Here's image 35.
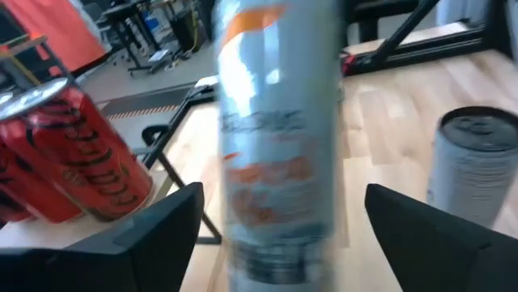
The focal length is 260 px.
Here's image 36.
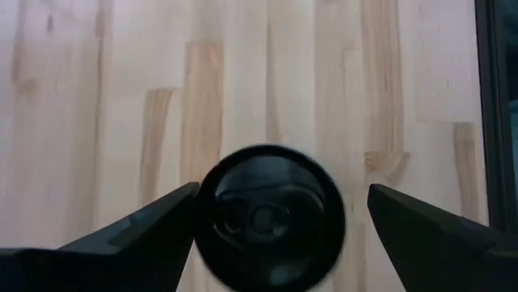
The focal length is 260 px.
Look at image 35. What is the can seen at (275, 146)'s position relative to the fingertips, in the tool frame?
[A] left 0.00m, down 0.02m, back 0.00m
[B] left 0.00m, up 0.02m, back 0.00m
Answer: B
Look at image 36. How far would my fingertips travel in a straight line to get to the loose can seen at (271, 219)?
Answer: 0.02m
